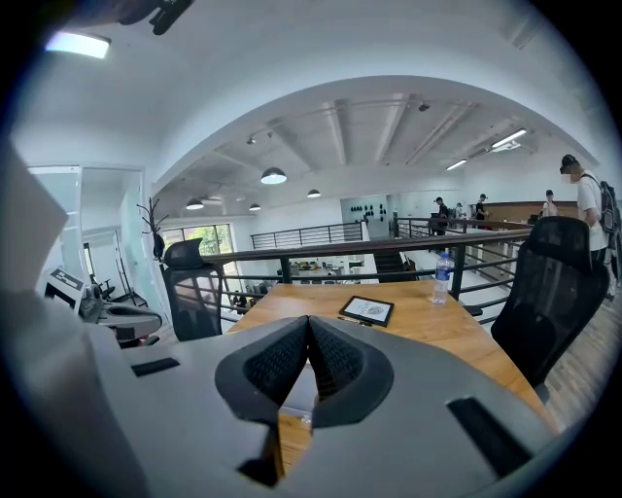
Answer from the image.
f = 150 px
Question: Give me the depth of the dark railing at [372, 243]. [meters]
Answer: 0.91 metres.

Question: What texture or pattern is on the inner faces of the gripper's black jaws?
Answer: A fine raised grid texture

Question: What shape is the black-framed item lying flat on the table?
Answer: Rectangular

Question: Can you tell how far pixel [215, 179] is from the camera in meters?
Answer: 4.58 metres.

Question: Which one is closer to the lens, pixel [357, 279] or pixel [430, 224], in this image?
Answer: Pixel [357, 279].

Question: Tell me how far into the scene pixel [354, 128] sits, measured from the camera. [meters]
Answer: 3.43 metres.

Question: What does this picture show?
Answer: A fisheye view past a grey and black gripper shows a wooden table with a plastic bottle and a black-framed item on it, black mesh chairs on either side, and a bright, open room with railings and several people in the background.

